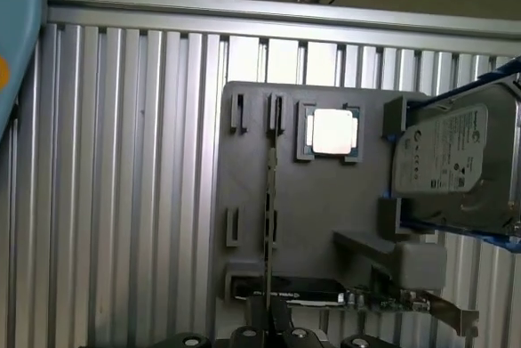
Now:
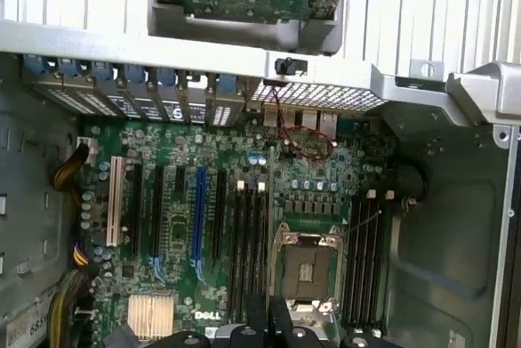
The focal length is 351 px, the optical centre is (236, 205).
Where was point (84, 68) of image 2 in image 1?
out of view
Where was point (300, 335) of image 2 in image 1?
on the gripper
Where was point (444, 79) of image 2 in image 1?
out of view
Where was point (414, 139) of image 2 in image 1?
out of view
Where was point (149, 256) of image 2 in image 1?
out of view
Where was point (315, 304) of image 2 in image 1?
out of view
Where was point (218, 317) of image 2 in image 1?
out of view
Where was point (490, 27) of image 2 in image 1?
out of view
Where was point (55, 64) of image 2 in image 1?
out of view
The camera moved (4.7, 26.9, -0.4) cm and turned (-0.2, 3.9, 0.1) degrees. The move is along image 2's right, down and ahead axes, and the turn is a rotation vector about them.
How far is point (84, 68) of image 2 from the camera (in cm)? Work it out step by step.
In image 1: out of view, so can't triangulate
Depth ≈ 21.7 cm
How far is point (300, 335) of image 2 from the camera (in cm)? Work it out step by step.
In image 1: it moves with the camera, so can't triangulate
Depth ≈ 10.8 cm
